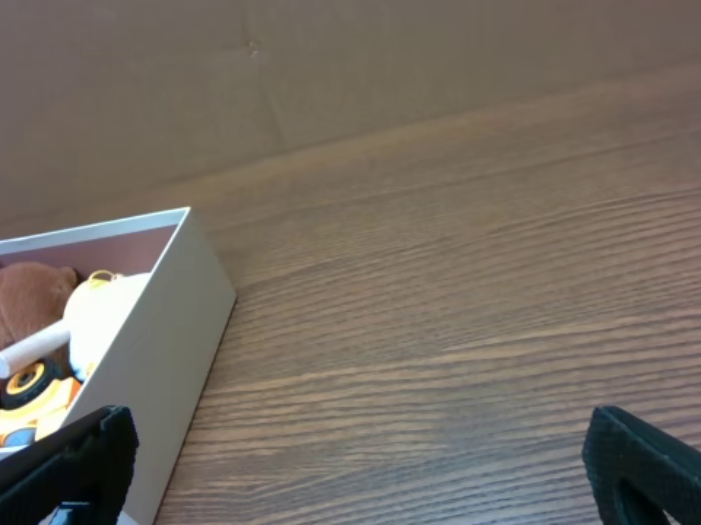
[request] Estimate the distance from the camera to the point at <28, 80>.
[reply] approximately 55.5 centimetres
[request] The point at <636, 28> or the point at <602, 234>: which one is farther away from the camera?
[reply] the point at <636, 28>
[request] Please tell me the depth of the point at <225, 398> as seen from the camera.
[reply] approximately 31.8 centimetres
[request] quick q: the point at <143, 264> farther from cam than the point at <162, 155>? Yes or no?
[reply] no
